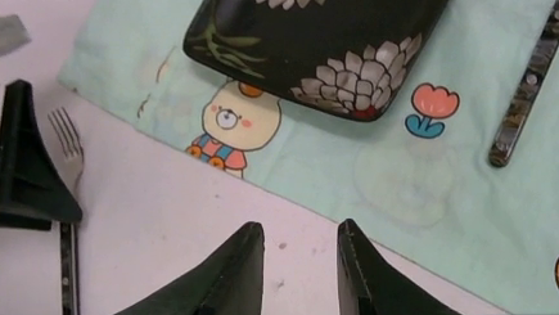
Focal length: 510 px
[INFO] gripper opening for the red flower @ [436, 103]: 0.030 m
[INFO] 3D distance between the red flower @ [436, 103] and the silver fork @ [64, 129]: 0.347 m
